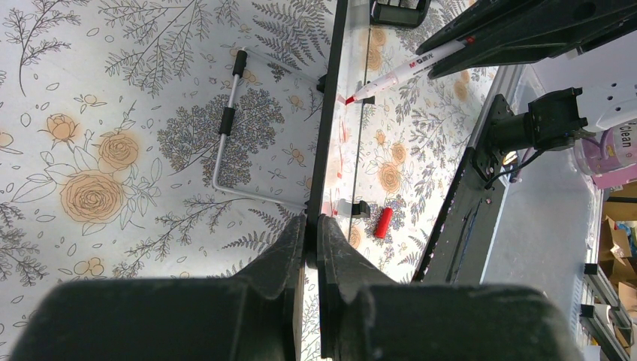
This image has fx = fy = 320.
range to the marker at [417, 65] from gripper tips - 4.7 inches
